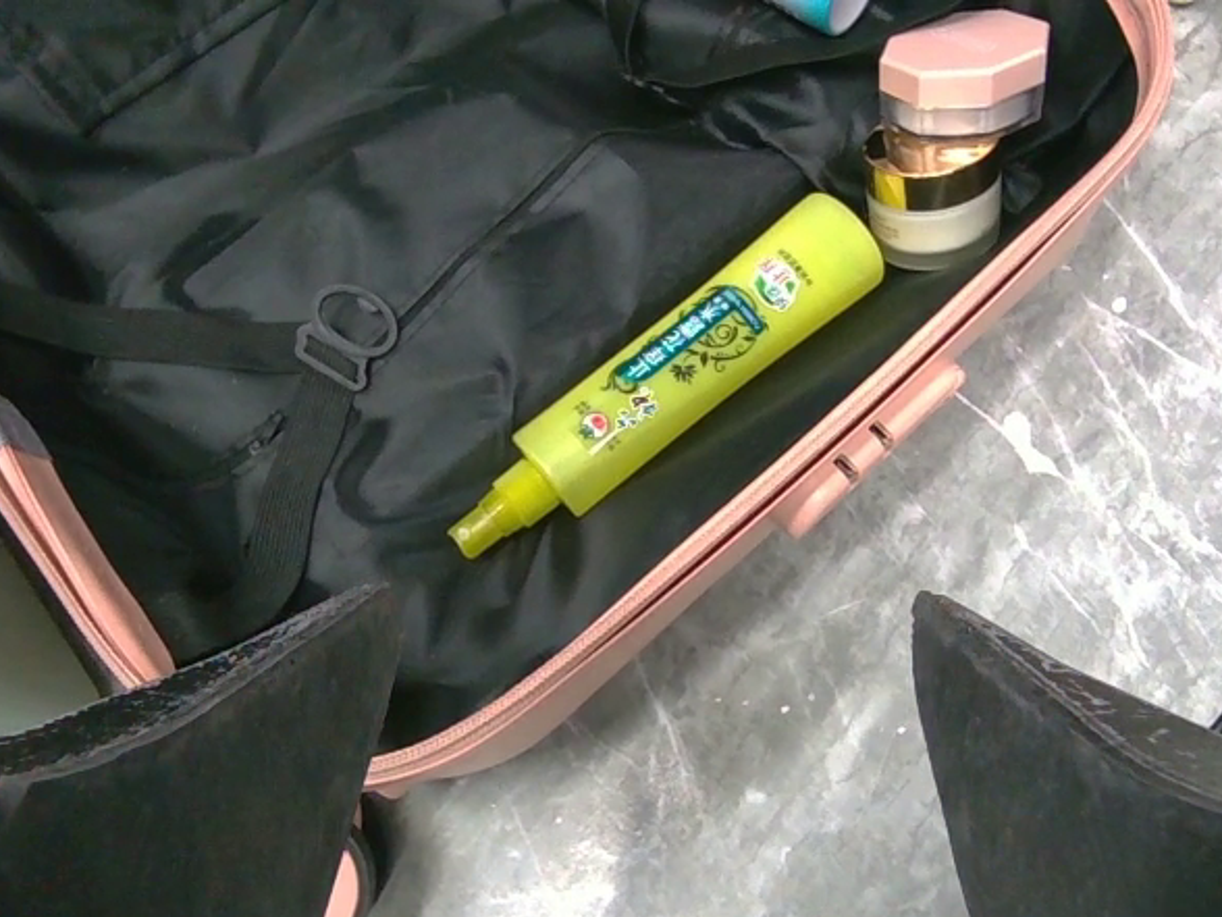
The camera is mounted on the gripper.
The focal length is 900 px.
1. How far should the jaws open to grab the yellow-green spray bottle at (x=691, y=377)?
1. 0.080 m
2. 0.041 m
2
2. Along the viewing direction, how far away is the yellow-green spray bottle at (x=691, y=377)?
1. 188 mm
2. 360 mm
2
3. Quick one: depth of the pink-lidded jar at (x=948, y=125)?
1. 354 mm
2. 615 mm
1
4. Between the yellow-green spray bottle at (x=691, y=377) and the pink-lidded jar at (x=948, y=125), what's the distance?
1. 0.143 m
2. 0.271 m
1
